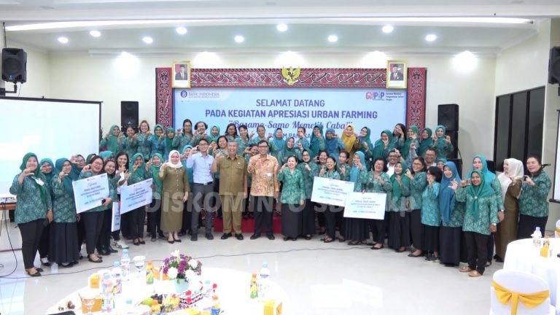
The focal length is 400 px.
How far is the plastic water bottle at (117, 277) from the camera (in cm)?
274.8
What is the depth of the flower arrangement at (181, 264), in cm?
270.7
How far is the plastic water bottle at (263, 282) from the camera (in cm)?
262.9
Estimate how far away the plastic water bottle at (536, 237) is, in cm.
354.3
